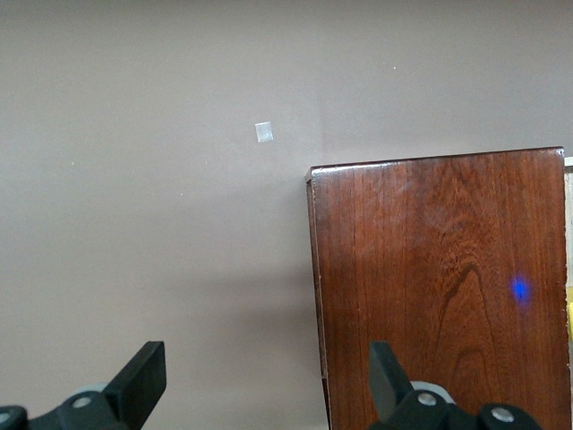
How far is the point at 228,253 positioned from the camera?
0.566m

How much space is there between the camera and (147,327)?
0.577 meters

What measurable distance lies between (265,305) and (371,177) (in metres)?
0.313

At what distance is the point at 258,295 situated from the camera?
0.571 meters

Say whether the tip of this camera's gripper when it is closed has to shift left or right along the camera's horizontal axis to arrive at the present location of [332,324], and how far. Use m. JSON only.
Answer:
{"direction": "right", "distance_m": 0.055}

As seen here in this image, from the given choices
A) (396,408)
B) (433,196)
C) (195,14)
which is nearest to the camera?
(396,408)

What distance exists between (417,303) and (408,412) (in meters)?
0.279

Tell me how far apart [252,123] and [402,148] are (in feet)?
0.791

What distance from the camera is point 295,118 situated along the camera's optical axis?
55.0cm

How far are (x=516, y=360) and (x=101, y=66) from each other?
69.0cm

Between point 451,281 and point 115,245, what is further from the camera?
point 115,245

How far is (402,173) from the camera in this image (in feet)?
1.144

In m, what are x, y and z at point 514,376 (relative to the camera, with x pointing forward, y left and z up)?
(0.365, -0.239, -0.167)

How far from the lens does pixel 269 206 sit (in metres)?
0.560

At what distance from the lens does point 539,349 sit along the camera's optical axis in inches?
14.26

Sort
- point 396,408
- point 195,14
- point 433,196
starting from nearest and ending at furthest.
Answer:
point 396,408
point 433,196
point 195,14

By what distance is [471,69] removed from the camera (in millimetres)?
541

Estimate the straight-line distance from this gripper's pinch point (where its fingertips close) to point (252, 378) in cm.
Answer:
46.7

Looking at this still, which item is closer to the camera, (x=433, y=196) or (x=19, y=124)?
(x=433, y=196)

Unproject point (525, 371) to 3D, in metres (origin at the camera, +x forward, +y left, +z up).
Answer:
(0.364, -0.251, -0.161)

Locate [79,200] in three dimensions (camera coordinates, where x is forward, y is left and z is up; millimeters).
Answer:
(562, 343, 31)

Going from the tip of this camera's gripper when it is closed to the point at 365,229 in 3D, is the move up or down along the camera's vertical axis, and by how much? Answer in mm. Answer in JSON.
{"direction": "up", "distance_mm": 51}

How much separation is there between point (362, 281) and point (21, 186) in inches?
22.25

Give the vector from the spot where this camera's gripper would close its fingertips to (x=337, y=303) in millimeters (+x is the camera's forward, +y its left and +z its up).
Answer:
(193, -60, -25)

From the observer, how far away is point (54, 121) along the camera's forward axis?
1.816 ft

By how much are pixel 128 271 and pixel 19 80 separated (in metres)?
0.351

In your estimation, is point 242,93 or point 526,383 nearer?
point 526,383
